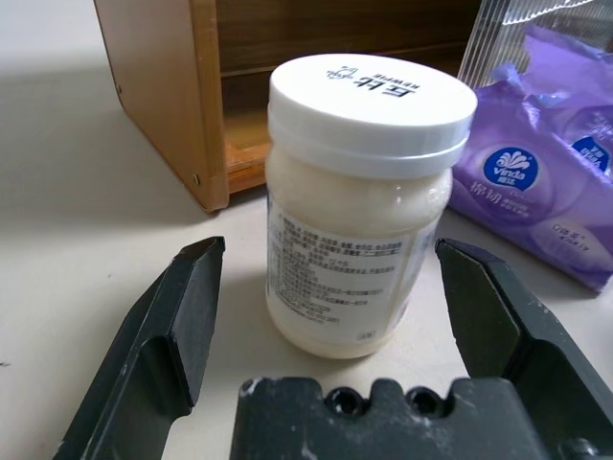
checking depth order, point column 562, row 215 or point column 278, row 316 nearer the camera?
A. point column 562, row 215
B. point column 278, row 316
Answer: B.
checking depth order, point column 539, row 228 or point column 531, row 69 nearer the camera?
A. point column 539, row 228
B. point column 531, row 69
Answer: A.
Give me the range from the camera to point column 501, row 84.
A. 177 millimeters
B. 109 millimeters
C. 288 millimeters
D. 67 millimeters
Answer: A.
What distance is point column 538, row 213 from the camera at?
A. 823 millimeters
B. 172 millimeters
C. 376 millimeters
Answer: B.
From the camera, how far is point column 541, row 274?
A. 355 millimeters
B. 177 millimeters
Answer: B.
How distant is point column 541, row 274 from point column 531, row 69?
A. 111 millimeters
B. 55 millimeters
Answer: A.
